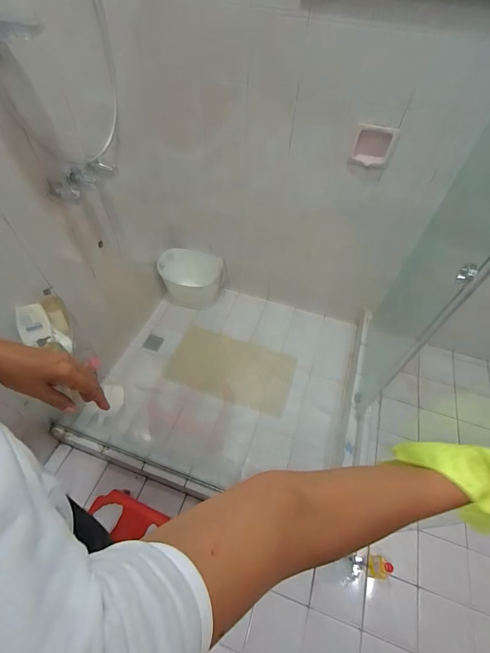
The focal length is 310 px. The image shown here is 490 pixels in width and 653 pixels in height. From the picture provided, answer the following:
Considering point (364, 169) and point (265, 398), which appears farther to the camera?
point (265, 398)

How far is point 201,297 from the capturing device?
7.100ft

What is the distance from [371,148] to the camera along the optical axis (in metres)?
1.304

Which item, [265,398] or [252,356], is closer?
[265,398]

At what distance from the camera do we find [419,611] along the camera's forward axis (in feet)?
4.131

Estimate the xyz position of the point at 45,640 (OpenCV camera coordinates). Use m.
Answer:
(-0.083, 0.131, 0.128)

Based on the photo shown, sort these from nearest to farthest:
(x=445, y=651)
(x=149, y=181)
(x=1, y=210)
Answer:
(x=1, y=210)
(x=445, y=651)
(x=149, y=181)

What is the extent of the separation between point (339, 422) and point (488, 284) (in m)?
1.164

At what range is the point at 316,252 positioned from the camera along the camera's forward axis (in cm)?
191.8

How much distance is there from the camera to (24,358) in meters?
0.376

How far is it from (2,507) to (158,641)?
108 millimetres

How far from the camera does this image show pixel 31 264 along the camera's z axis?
107.9cm

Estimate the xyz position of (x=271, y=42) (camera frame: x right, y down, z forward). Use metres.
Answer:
(0.102, -1.104, 1.195)

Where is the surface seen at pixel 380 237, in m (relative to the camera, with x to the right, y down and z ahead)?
(0.745, -0.489, 1.692)

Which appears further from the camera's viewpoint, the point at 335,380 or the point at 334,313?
the point at 334,313

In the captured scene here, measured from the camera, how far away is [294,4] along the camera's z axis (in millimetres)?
1100

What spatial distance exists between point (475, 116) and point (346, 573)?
6.183ft

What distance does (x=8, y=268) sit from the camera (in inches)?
40.14

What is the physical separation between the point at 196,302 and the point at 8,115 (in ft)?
4.787

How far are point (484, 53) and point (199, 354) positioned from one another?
179.8 cm

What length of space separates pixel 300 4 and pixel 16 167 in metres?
1.112

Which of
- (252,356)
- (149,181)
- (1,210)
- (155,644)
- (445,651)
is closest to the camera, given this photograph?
(155,644)

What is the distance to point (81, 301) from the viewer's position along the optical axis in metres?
1.290
